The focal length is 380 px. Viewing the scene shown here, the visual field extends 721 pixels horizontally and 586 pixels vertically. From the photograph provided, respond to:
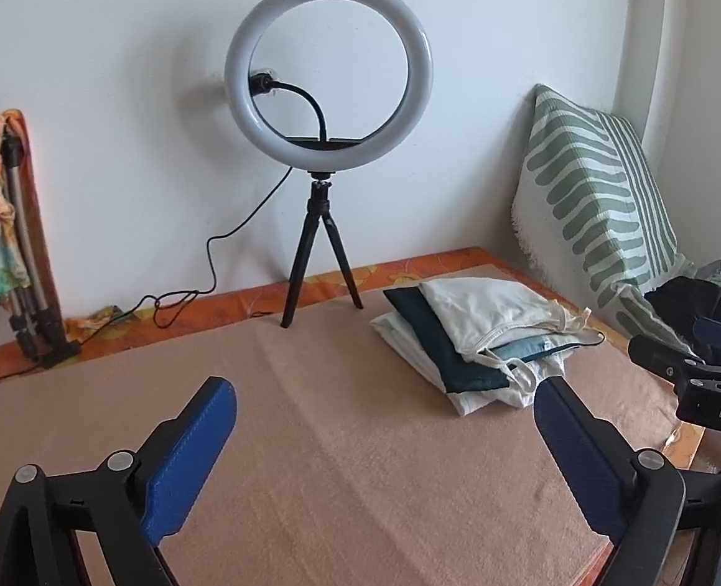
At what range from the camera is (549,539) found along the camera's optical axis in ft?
0.92

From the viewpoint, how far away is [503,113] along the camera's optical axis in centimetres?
71.2

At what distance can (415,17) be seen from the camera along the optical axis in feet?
1.13

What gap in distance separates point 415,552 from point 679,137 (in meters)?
1.57

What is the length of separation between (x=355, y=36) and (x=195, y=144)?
0.919ft

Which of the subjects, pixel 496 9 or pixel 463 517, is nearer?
pixel 463 517

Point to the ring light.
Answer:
(329,93)

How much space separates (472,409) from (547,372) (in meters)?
0.14

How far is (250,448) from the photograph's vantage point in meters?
0.36

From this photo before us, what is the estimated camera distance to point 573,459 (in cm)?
7.8

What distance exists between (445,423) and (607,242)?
0.55 m

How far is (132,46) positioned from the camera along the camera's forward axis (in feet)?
1.09

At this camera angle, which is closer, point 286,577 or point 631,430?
point 286,577

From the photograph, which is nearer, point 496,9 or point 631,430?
point 631,430

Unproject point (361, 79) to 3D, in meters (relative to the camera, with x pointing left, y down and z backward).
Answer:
(0.002, -0.324, -0.518)

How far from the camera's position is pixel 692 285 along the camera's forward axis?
580 millimetres

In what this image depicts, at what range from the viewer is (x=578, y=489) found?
7.3 centimetres

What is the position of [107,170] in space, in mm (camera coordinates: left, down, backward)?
(335, -153, -401)
